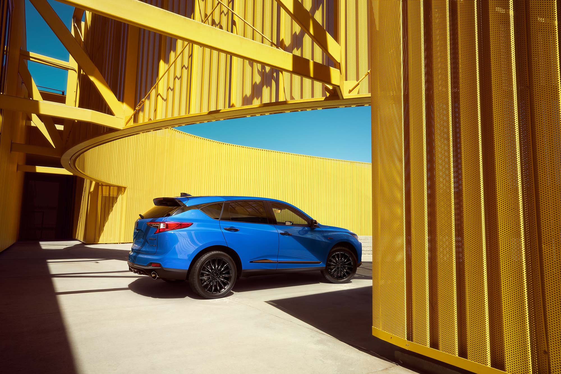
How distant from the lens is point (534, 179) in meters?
2.25

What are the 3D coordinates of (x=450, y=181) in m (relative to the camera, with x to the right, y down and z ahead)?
(1.35, -0.05, 2.75)

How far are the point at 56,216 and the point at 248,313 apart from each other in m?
22.0

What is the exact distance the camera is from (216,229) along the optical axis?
17.7 ft

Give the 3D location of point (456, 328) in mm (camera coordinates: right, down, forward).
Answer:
(1321, 1063, 2602)

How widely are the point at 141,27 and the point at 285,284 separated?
500cm

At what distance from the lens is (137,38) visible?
762 cm

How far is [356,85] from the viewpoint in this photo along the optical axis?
589 centimetres

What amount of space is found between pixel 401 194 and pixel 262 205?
11.2 ft

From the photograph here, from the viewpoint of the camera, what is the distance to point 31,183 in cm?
2180

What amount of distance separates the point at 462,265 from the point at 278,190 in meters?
22.4

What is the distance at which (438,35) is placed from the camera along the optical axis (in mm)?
2926

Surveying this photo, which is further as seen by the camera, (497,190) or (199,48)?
(199,48)

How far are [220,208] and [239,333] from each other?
2.32 m

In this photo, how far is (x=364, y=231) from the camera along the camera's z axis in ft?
95.0

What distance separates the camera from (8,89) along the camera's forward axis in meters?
8.81

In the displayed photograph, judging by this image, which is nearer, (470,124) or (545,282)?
(545,282)

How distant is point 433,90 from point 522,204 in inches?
46.0

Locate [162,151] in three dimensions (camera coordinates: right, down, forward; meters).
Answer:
(-6.38, -1.93, 18.72)

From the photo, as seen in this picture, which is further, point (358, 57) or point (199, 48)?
point (199, 48)

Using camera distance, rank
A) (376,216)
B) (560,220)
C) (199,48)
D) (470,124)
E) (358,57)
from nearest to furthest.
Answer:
(560,220) → (470,124) → (376,216) → (358,57) → (199,48)

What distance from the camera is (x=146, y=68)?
741cm

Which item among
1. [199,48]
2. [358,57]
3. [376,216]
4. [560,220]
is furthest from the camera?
[199,48]
